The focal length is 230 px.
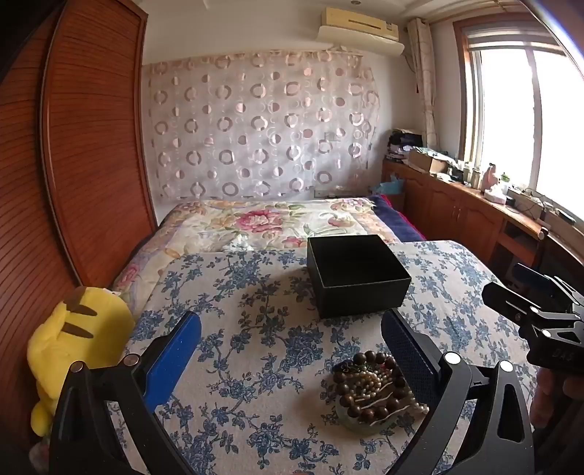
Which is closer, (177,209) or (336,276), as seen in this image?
(336,276)

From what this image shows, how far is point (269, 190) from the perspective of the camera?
7.138 feet

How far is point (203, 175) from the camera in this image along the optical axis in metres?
1.99

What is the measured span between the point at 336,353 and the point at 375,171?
7.580 ft

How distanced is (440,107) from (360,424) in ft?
8.16

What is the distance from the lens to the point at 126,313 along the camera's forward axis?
18.39 inches

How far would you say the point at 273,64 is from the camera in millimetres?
1543

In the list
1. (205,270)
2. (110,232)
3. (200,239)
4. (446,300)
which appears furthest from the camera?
(200,239)

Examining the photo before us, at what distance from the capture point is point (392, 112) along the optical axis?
1879 millimetres

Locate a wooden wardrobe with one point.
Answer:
(73,164)

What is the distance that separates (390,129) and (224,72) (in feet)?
5.75

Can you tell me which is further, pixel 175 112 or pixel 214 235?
pixel 175 112

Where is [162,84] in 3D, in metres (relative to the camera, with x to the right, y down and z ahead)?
(-1.222, -1.551, 1.434)

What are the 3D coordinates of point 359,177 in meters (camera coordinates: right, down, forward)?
(0.706, -0.746, 2.183)

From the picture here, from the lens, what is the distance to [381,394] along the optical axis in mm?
181

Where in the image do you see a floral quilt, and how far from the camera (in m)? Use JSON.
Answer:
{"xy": [263, 223], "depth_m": 1.240}

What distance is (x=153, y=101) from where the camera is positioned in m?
1.50

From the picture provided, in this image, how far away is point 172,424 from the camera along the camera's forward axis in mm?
153

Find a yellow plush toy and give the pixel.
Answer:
(73,347)

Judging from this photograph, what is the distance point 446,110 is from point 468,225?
48.52 inches
